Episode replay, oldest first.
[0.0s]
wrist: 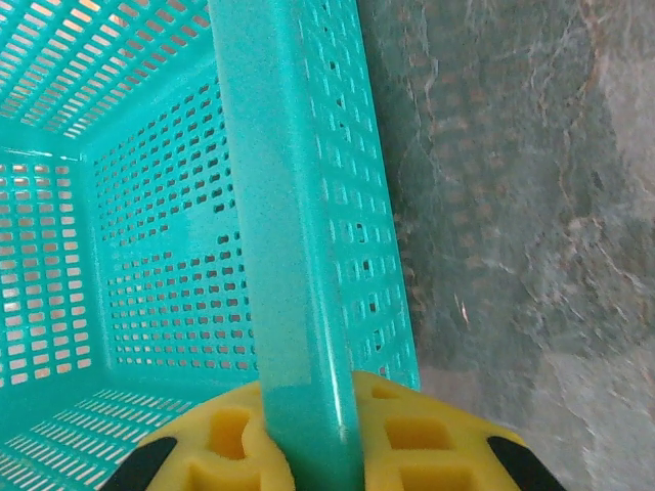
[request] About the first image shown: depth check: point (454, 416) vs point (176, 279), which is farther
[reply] point (176, 279)
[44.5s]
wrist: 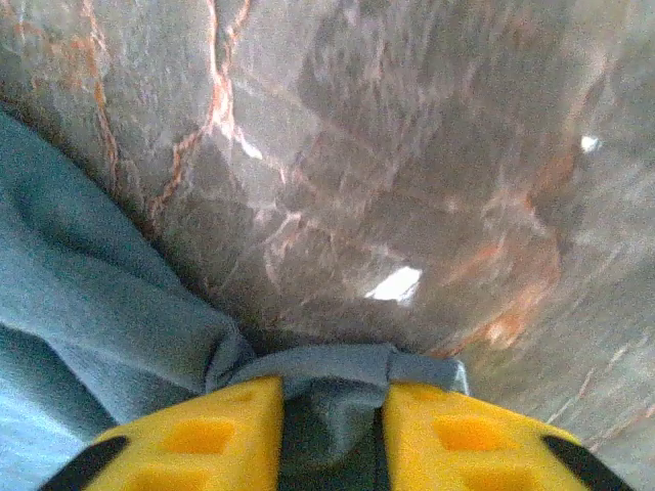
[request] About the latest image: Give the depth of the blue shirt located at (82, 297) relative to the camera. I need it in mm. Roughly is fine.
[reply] 76 millimetres
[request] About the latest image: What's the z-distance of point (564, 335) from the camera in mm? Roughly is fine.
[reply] 75 millimetres
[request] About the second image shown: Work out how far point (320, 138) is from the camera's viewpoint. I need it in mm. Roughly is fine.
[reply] 66 millimetres
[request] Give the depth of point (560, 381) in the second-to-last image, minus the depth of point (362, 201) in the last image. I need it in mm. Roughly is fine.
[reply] 64 millimetres
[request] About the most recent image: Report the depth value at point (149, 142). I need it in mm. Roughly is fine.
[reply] 74 millimetres
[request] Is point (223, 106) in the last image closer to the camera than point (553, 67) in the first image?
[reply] yes
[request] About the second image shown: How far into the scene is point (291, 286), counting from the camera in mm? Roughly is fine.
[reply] 85 millimetres
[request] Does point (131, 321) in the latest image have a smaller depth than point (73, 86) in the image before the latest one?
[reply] yes
